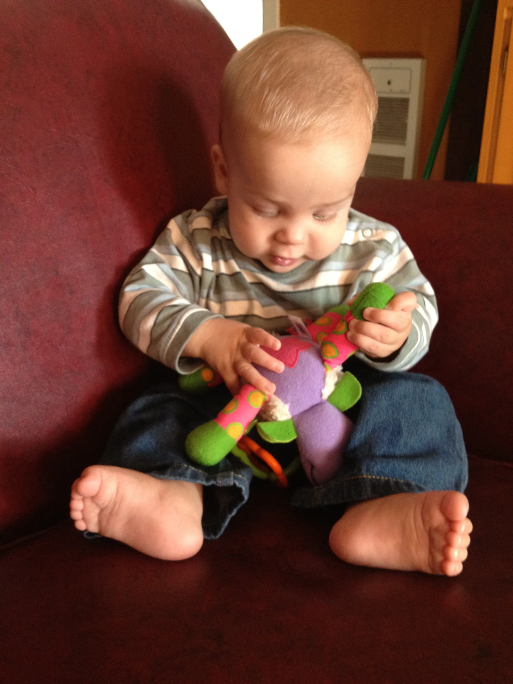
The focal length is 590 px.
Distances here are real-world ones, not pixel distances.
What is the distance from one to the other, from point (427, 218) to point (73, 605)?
2.08ft

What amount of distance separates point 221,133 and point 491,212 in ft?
1.19

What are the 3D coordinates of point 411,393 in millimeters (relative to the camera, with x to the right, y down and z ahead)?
(183, 61, 702)

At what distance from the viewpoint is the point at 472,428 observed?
2.59 feet

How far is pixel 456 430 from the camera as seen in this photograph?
2.30 ft

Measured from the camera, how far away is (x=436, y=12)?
5.39 feet

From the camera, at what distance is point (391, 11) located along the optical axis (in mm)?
1691

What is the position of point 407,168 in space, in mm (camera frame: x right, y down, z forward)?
(460, -531, 1812)

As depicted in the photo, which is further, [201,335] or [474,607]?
[201,335]

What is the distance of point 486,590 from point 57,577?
403 mm

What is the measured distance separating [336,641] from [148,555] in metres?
0.21

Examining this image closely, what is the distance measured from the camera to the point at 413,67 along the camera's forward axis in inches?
66.7

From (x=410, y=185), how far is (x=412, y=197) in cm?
3

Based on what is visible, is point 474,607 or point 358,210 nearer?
point 474,607

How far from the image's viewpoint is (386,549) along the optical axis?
1.88ft

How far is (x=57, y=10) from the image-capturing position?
2.30 ft

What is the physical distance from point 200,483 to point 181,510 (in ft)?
0.15

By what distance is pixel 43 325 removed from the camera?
66 centimetres

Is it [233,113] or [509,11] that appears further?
[509,11]

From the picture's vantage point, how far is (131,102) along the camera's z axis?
2.48 feet

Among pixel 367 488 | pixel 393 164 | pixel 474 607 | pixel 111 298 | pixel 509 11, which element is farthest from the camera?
pixel 393 164

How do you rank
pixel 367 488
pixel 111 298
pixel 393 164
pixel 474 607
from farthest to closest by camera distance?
pixel 393 164, pixel 111 298, pixel 367 488, pixel 474 607

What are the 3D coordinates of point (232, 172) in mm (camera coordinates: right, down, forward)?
(-30, -210, 734)
